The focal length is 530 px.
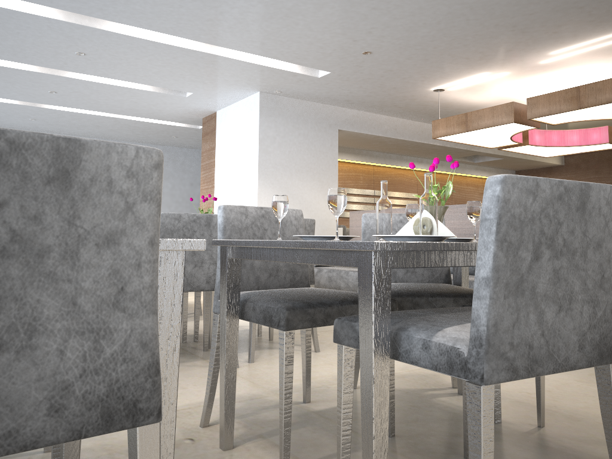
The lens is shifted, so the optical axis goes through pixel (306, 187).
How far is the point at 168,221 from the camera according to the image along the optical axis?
2.51 meters

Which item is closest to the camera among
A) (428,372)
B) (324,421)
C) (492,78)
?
(324,421)

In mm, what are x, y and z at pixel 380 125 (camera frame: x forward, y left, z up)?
(7784, -1096, 915)

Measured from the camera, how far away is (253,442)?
1663 millimetres

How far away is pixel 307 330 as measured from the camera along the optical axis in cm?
205

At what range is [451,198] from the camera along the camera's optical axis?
10.5m

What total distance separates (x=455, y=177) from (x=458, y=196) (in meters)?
0.39

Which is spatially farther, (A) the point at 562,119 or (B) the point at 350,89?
(B) the point at 350,89

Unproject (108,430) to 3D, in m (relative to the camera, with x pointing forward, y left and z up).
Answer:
(0.69, 0.26, -0.31)

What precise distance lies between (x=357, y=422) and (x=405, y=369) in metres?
0.84

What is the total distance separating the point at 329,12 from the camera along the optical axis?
4333 millimetres

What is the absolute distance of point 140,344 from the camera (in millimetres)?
718

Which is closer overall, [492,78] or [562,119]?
[562,119]

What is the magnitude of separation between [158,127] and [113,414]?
8554 mm

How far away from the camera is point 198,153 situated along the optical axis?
1099cm

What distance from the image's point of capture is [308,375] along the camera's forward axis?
2063 mm

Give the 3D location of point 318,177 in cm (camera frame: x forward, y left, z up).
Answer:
(708, -16, 14)

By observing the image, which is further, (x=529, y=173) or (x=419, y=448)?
(x=529, y=173)

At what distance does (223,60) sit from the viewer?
18.1 ft

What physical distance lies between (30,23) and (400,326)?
4687 mm

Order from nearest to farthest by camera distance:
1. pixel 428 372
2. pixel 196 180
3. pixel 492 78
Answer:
pixel 428 372, pixel 492 78, pixel 196 180

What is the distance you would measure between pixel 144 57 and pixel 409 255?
4.92 metres

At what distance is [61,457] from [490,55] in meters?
5.20
